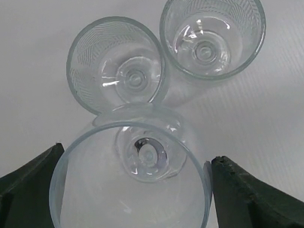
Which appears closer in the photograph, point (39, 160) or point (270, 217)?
point (270, 217)

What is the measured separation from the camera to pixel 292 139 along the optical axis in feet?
0.964

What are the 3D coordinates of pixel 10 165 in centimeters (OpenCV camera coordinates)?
(-15.8, 5.8, 32.8)

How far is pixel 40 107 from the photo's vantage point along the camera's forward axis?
0.323 meters

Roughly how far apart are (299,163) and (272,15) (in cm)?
15.2

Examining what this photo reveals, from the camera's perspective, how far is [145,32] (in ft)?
0.641

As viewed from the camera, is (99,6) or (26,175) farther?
(99,6)

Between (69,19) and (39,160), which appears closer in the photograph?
(39,160)

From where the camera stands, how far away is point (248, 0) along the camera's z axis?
0.191 metres

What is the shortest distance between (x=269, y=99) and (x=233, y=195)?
0.715 feet

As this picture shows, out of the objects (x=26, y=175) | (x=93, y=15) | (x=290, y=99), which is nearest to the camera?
(x=26, y=175)

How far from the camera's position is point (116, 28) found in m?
0.201

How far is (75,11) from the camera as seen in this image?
0.317 meters

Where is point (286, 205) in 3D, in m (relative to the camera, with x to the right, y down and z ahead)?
(0.038, 0.026, 0.080)

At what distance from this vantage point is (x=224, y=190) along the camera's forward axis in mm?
115

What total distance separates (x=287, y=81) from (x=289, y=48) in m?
0.033

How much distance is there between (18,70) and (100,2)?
11.6 cm

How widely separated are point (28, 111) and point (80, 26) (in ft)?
0.353

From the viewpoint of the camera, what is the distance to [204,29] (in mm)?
211

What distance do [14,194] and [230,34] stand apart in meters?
0.170

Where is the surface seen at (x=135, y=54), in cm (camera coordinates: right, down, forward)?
(-1.2, -4.1, 20.8)

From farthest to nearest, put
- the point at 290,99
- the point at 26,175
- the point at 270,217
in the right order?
1. the point at 290,99
2. the point at 26,175
3. the point at 270,217

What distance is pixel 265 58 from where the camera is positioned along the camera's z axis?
29.5 cm
